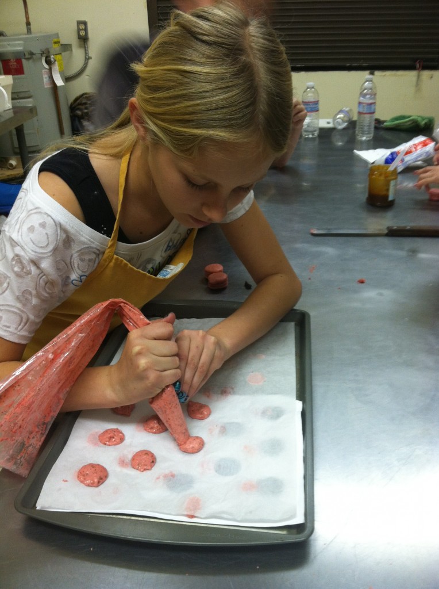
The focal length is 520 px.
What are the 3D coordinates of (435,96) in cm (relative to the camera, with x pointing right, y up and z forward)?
(137, 125, 333)

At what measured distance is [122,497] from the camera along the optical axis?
672mm

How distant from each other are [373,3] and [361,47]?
244mm

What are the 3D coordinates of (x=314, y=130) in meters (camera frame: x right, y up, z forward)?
(0.42, 0.73, 2.33)

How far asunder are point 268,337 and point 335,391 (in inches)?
8.0

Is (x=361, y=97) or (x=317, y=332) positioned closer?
(x=317, y=332)

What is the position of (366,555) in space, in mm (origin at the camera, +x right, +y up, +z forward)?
(168, -298, 600)

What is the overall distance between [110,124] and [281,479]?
92 cm

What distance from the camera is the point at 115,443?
0.77 meters

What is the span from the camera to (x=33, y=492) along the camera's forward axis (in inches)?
26.5

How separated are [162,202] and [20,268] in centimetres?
32

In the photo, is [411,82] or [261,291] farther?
[411,82]

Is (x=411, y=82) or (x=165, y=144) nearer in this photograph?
(x=165, y=144)

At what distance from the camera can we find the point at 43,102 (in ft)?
11.3

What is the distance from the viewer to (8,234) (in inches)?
33.8

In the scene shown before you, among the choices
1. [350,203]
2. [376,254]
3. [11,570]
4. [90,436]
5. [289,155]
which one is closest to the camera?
[11,570]

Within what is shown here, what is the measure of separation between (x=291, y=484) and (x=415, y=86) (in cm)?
325

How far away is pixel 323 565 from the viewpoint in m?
0.59

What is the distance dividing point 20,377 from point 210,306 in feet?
1.43

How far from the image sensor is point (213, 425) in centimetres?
81

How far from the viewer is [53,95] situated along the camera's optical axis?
354 cm

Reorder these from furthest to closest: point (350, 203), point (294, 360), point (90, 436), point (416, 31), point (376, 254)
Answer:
point (416, 31) → point (350, 203) → point (376, 254) → point (294, 360) → point (90, 436)

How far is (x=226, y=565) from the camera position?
593 millimetres
